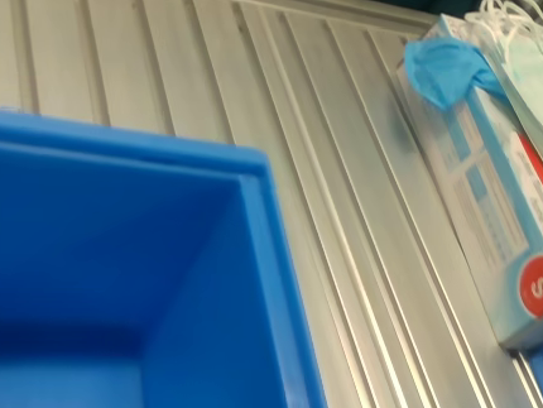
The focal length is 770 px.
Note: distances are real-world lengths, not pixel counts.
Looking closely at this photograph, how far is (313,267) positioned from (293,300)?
184 mm

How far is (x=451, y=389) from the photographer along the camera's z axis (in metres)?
0.441

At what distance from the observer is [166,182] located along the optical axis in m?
0.274

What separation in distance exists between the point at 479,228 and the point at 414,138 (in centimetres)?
9.3

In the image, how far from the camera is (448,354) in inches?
17.97

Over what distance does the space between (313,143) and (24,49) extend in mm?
192

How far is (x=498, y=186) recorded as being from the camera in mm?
495

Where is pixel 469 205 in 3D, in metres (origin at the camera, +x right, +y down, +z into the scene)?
(0.130, 0.001, 0.516)

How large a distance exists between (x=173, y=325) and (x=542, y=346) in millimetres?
260

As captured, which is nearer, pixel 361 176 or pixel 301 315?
pixel 301 315

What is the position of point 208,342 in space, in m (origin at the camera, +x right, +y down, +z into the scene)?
(-0.024, 0.053, 0.296)

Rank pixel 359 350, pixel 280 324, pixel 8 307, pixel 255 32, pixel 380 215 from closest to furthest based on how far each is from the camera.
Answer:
pixel 280 324, pixel 8 307, pixel 359 350, pixel 380 215, pixel 255 32

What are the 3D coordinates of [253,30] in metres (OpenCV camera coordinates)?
(-0.013, -0.126, 0.552)

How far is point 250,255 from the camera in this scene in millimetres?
272

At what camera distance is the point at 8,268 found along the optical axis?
0.976 ft

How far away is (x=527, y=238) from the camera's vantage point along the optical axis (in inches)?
18.49

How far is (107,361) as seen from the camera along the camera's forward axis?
0.349 metres

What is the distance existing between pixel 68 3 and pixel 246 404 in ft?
1.019

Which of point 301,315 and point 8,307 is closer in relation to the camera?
point 301,315

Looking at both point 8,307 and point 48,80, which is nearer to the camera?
point 8,307

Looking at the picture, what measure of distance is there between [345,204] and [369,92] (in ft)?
0.397

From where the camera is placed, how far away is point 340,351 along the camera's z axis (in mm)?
419

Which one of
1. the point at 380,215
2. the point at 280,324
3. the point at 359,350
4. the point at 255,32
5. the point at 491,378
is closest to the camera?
the point at 280,324
